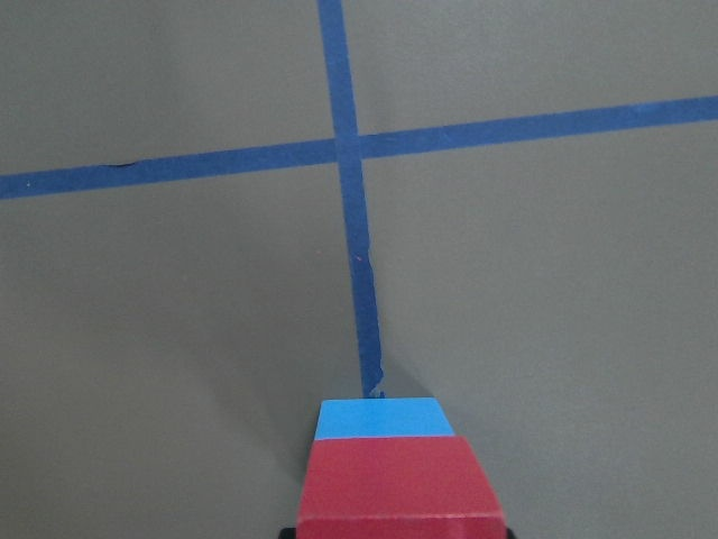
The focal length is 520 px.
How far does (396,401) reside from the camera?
0.728 ft

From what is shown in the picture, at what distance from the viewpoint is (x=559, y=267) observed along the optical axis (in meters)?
0.225

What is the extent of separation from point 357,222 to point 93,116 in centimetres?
12.0

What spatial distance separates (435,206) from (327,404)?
0.315 feet

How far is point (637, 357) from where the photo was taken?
22.8cm

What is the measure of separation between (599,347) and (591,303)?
20mm

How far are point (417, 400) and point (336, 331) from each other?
4.6cm

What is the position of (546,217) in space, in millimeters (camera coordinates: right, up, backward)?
(80, 23, -223)

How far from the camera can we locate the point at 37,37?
216mm

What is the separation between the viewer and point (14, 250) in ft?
0.731

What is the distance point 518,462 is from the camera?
0.757ft

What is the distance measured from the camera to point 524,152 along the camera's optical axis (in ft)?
0.725

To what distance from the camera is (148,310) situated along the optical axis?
22.5 cm

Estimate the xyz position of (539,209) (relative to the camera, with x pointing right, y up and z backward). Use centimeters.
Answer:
(7.7, 2.7, -22.3)

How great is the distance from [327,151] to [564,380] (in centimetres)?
14.3

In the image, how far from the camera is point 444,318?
0.741 feet

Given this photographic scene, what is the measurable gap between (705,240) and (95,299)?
264 millimetres

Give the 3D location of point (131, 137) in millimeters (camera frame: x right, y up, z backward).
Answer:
(-96, 57, -220)
